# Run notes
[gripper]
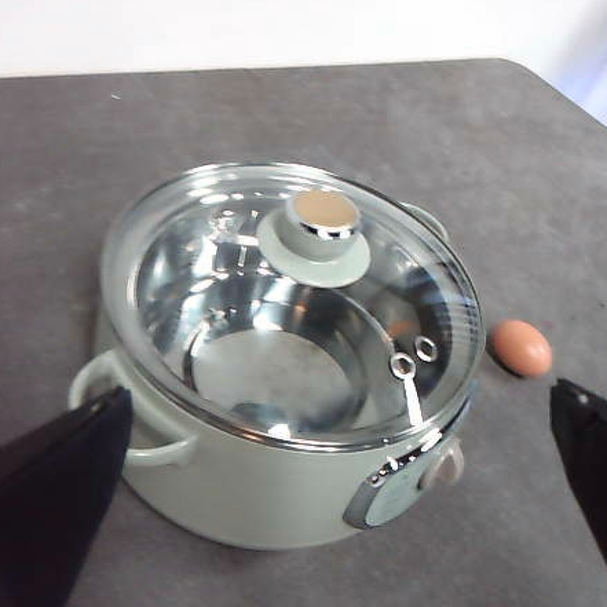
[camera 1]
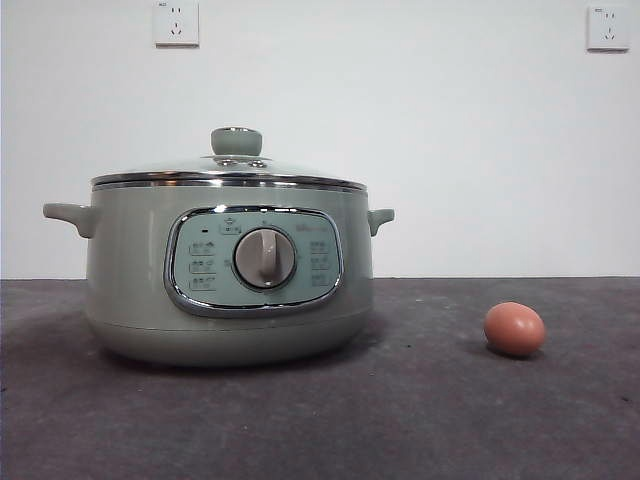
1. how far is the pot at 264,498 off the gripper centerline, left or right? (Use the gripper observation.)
left 0.042 m
